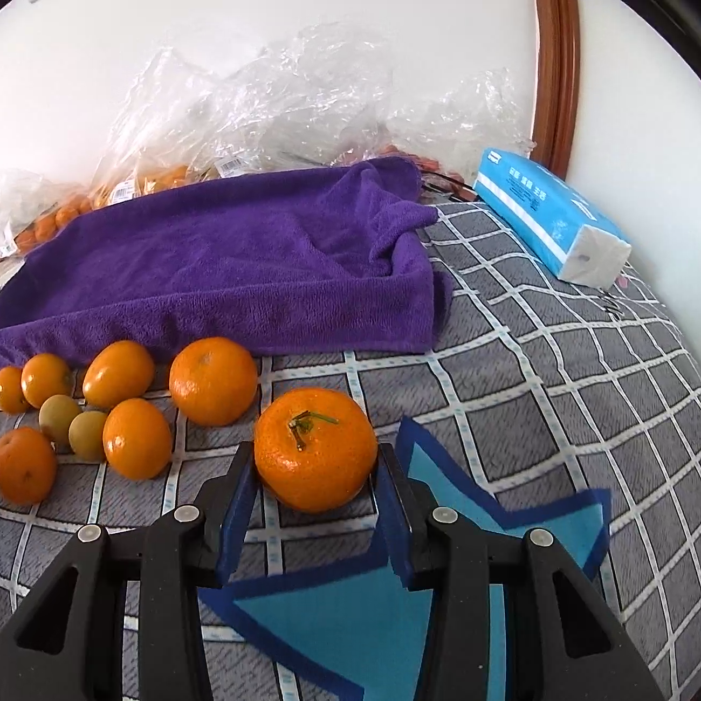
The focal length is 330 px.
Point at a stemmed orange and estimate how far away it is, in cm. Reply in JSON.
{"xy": [315, 449], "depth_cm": 9.2}
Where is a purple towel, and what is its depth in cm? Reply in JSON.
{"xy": [223, 270], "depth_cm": 21.8}
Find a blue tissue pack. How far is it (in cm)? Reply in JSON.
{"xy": [552, 216], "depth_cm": 18.9}
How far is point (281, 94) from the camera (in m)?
0.260
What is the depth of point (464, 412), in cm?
13.6
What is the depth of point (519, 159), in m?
0.228
